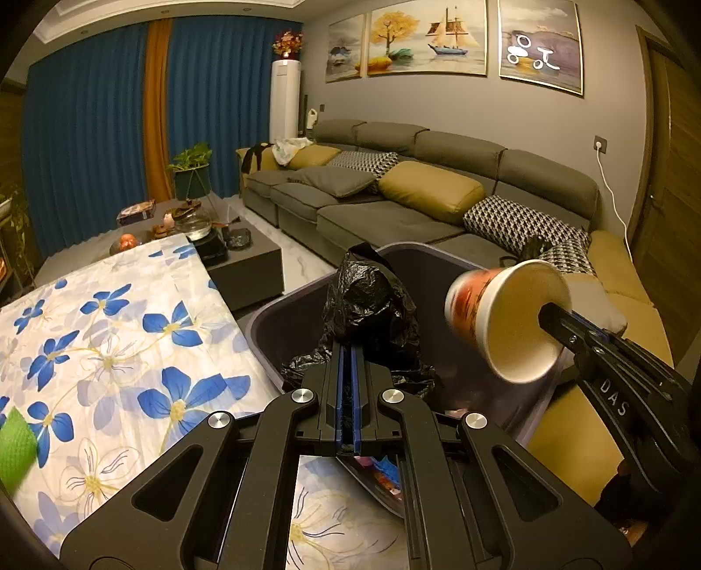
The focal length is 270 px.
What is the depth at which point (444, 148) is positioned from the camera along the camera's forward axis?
5.082 feet

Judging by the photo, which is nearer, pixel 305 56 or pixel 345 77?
pixel 345 77

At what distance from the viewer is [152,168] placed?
220.0 cm

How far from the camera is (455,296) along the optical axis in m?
0.15

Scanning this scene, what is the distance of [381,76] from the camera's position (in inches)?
74.98

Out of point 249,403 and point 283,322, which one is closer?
point 249,403

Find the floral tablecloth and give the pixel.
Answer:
[110,342]

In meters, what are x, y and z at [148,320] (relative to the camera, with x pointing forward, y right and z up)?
(0.264, -0.249, -0.051)

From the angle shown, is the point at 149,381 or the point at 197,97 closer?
the point at 149,381

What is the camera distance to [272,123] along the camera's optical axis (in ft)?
9.07

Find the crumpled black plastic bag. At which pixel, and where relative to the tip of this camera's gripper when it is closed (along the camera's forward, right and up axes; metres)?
(368,303), offset (-0.021, 0.009, 0.025)

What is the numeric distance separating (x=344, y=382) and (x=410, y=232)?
1.21 meters

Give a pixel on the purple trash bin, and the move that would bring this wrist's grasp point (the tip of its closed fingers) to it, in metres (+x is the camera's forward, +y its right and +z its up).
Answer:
(438, 259), offset (0.169, 0.106, 0.058)

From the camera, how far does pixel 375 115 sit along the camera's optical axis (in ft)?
7.03

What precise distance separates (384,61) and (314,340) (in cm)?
256.4

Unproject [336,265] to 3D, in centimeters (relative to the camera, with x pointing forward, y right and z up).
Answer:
(163.1, -7.0, 8.3)

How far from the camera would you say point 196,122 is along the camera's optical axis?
7.564 ft

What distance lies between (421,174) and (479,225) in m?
0.51

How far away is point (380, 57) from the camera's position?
5.929 feet

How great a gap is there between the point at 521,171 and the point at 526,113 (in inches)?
18.28
